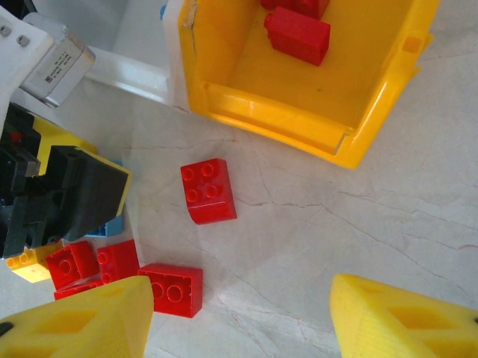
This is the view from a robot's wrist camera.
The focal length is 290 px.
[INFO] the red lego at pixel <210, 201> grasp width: 0.034 metres
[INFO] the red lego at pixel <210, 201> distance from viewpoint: 0.216 metres
